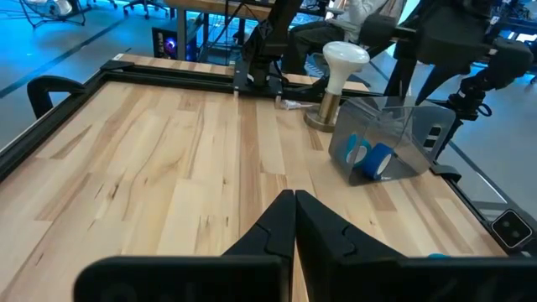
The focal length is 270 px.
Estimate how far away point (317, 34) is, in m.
2.291
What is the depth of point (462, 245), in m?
0.401
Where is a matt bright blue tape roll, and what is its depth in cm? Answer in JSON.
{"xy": [375, 163], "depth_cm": 46.9}
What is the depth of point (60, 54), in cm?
275.2
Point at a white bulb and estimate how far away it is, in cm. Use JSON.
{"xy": [346, 55], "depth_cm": 52.2}
